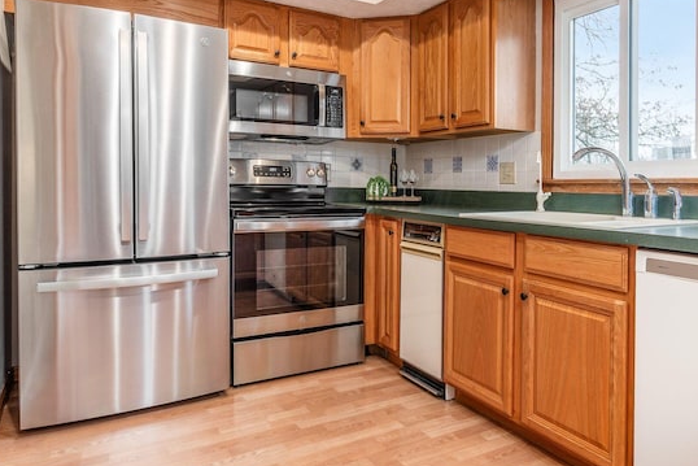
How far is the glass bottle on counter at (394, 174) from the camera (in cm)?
368.4
